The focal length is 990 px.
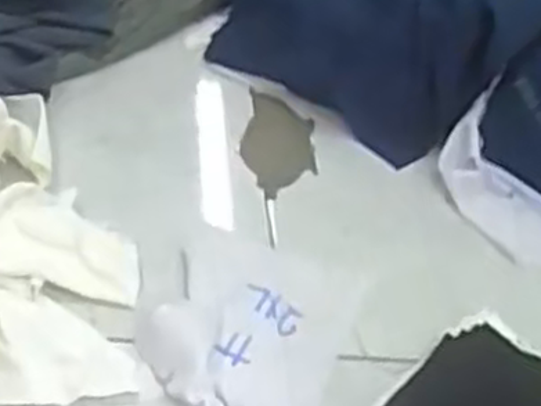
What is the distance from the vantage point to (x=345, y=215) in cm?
80.9

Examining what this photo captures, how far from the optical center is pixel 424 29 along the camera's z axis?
85.4cm

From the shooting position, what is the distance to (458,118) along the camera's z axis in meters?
0.867

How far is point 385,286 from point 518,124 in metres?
0.202

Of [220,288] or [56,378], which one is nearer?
[56,378]

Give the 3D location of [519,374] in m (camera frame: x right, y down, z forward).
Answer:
(0.173, 0.120, 0.712)

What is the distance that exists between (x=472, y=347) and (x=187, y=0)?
440mm

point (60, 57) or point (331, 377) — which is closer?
point (331, 377)

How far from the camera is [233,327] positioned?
0.699 metres

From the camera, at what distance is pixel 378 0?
0.900 metres

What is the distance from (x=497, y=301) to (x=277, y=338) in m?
0.176

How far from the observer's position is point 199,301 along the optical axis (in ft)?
2.310

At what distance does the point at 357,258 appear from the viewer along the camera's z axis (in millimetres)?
776

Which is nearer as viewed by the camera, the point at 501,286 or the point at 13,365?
the point at 13,365

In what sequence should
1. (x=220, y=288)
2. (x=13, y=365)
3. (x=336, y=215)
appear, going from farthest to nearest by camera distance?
(x=336, y=215), (x=220, y=288), (x=13, y=365)

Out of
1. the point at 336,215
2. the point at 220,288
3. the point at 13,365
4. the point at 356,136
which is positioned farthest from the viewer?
the point at 356,136

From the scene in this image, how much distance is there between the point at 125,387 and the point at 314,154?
0.979ft

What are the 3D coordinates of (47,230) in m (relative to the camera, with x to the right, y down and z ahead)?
(-0.162, 0.020, 0.713)

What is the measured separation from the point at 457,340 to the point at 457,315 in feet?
0.071

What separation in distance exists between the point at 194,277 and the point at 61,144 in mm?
167

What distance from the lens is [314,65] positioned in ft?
2.949

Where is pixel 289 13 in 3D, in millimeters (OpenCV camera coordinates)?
(18, -180, 937)

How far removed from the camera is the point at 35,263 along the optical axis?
688 millimetres
